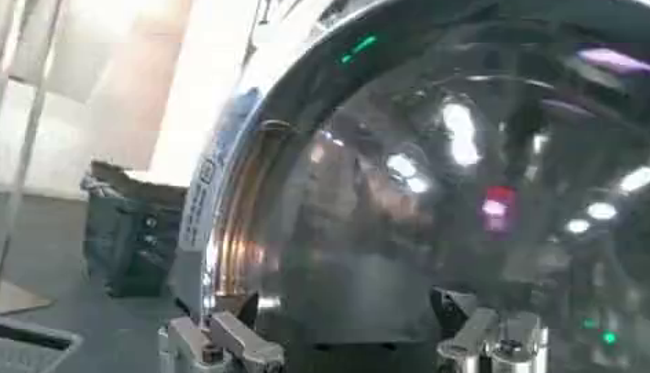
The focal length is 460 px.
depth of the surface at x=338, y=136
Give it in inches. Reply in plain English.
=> In this image, the depth of the surface at x=338, y=136 is roughly 17.6 in.
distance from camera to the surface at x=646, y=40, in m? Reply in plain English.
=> Relative to the camera, the surface at x=646, y=40 sits at a depth of 0.269 m.
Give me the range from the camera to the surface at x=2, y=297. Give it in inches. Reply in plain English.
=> The depth of the surface at x=2, y=297 is 56.3 in.
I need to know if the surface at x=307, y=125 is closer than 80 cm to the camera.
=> Yes
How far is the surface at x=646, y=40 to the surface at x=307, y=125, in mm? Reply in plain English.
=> The surface at x=307, y=125 lies at a distance from the surface at x=646, y=40 of about 273 mm.
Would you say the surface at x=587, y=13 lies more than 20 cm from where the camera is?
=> Yes
